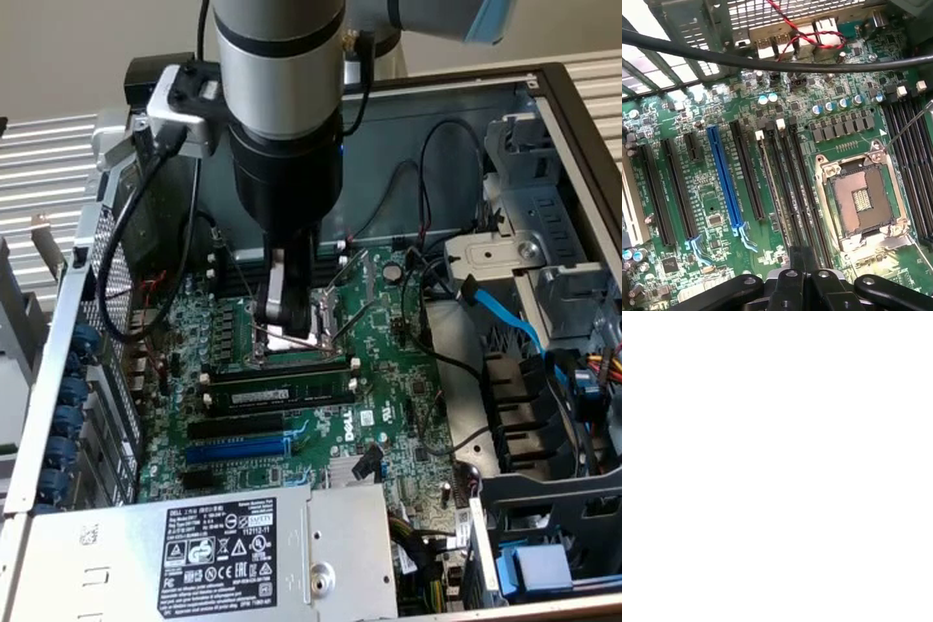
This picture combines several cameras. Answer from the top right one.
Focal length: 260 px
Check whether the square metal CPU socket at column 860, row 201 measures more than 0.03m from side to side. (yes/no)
yes
